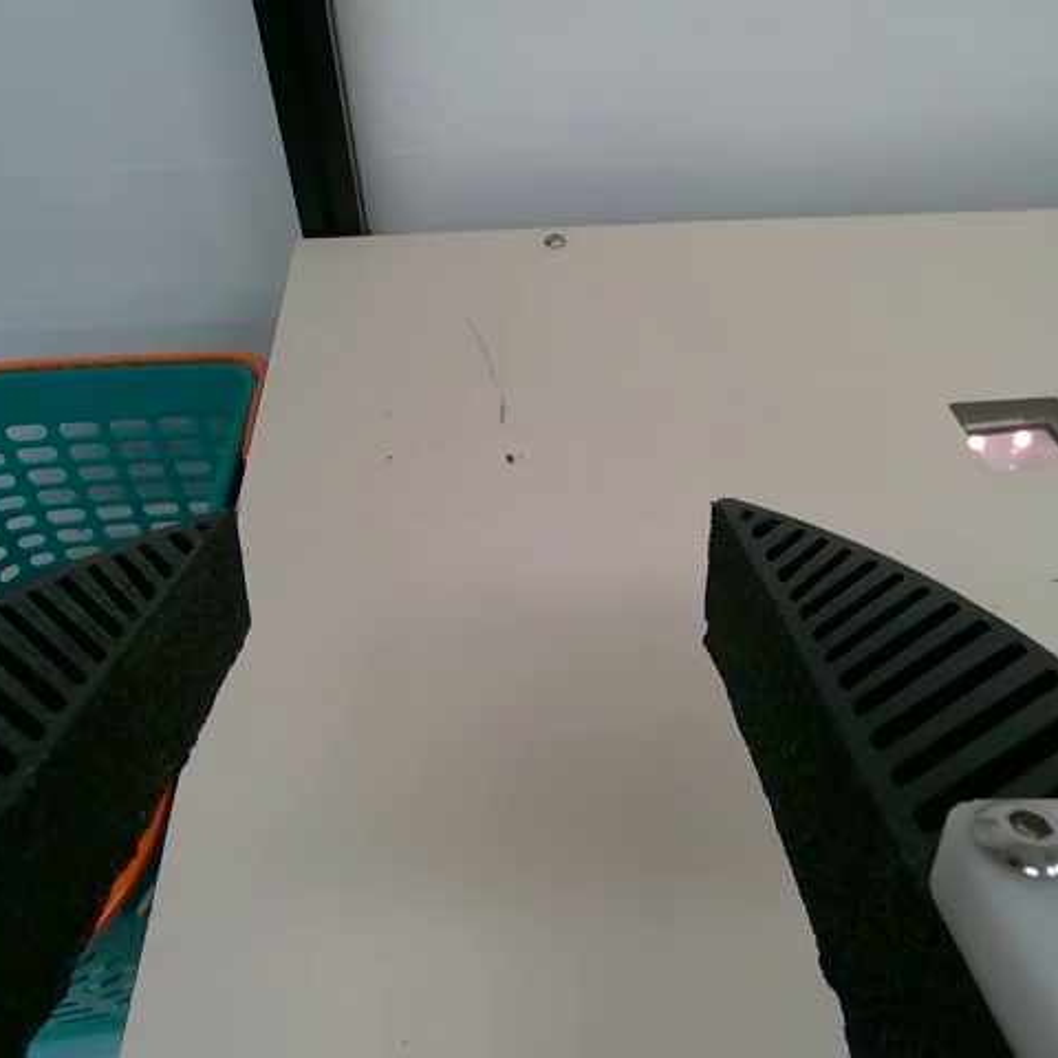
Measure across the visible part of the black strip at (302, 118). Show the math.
Actual size ≈ 4.2 cm
Endpoints: (278, 124), (345, 109)
Apparent size = √((345 - 278)² + (124 - 109)²) = 69 px
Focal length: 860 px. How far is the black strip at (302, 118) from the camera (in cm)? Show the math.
Distance = focal length · actual size / apparent size = 860 · 4.2 / 69 = 52.3 cm
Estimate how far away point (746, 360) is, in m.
0.470
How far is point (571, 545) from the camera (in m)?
0.384
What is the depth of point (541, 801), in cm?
30.6
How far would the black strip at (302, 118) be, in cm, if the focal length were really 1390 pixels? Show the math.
Distance = focal length · actual size / apparent size = 1390 · 4.2 / 69 = 84.6 cm
